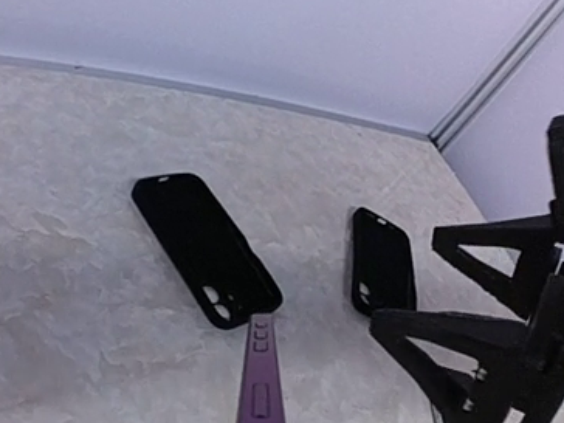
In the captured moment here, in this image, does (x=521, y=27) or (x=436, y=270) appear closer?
(x=436, y=270)

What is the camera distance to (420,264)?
24.75 inches

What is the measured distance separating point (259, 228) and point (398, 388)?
0.197m

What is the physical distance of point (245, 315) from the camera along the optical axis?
1.409 ft

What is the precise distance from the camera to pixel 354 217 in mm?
610

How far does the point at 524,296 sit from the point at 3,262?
338 millimetres

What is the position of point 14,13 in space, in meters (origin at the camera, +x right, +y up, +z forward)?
(-0.267, 0.204, 0.484)

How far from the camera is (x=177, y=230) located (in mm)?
448

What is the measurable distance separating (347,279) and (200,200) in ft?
0.544

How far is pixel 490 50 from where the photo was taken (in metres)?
0.839

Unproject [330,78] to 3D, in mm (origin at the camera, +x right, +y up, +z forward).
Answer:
(69, 186, 750)

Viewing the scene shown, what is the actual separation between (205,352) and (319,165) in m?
0.328

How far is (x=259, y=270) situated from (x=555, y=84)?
0.643 m

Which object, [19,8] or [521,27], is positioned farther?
[521,27]

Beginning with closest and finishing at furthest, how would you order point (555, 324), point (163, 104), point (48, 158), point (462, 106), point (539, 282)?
point (555, 324)
point (539, 282)
point (48, 158)
point (163, 104)
point (462, 106)

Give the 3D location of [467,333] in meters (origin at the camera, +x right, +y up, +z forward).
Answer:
(0.080, -0.052, 0.224)

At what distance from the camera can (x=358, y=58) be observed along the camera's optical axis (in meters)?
0.739

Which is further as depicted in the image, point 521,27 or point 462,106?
point 462,106

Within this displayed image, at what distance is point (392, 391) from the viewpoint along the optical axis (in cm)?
46.5

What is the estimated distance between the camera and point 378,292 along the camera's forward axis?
1.772 ft

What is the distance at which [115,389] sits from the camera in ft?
1.085

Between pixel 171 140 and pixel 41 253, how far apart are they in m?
0.206

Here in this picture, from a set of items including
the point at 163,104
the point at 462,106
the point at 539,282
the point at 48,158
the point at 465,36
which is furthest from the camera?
the point at 462,106
